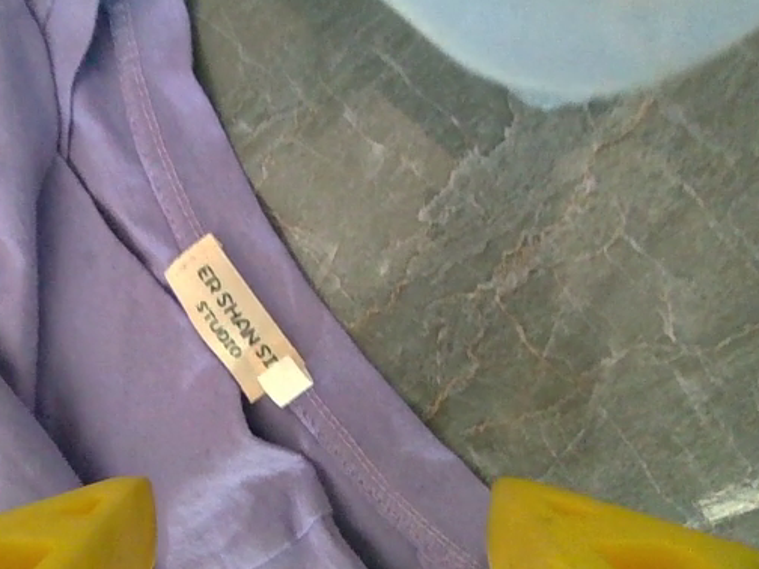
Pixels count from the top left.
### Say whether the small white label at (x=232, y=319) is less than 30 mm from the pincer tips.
no

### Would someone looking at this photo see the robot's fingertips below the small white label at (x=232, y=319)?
yes

